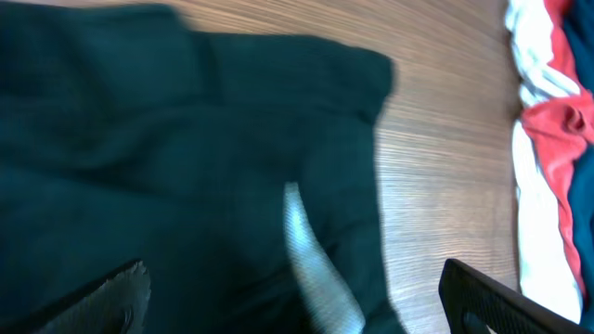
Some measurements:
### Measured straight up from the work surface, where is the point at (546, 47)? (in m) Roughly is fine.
Roughly 0.03 metres.

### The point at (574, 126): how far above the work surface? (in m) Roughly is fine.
Roughly 0.05 metres.

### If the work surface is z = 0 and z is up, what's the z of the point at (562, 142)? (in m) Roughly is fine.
Roughly 0.04 metres.

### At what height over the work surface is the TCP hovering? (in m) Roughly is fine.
Roughly 0.11 metres.

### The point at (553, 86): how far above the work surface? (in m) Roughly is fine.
Roughly 0.03 metres.

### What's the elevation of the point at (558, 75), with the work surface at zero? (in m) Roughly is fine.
Roughly 0.04 metres.

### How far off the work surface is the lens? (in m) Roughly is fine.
Roughly 0.20 metres.

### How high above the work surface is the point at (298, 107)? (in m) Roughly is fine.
Roughly 0.00 metres.

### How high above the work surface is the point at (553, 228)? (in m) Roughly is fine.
Roughly 0.03 metres.

